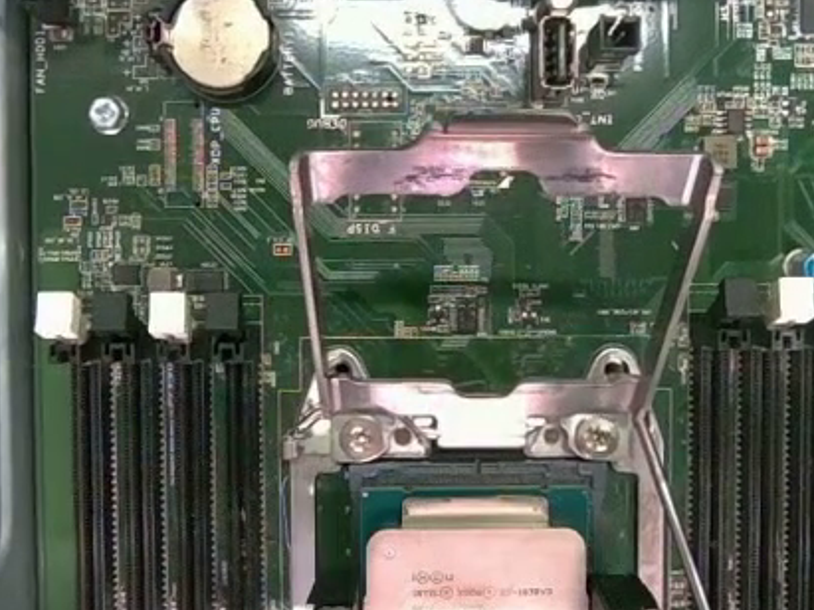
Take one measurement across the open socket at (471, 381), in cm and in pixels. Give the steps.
Physical span ≈ 7.1 cm
Edges: (311, 382), (658, 381)
Span in the image = √((658 − 311)² + (382 − 381)²) = 347 px
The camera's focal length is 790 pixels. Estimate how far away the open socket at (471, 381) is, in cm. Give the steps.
Distance = focal length × physical span ÷ span in the image = 790 × 7.1 ÷ 347 = 16.2 cm
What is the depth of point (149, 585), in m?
0.160
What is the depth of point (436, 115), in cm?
16.1
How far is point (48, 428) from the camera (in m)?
0.160
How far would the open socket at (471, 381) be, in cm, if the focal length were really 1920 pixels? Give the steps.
Distance = focal length × physical span ÷ span in the image = 1920 × 7.1 ÷ 347 = 39.3 cm
